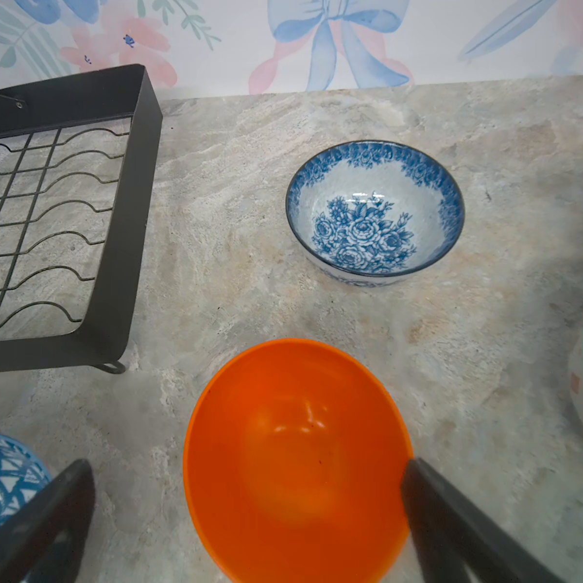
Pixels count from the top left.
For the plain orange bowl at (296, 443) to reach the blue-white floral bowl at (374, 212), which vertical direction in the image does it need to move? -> Up.
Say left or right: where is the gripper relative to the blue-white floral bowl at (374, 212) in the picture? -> Left.
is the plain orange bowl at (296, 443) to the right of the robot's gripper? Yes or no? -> Yes.
